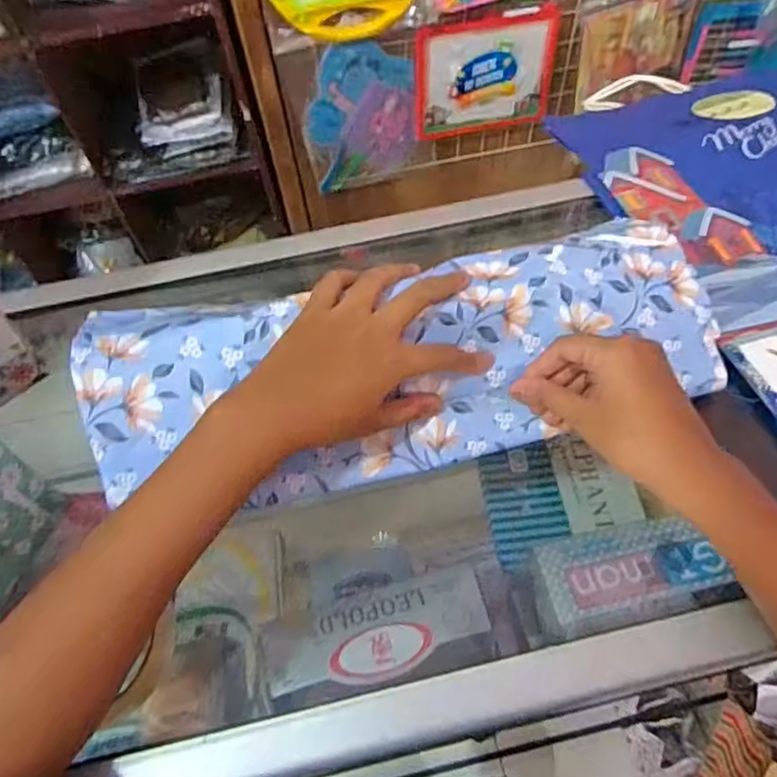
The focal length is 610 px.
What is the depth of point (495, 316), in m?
0.358
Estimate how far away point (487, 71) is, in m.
1.236
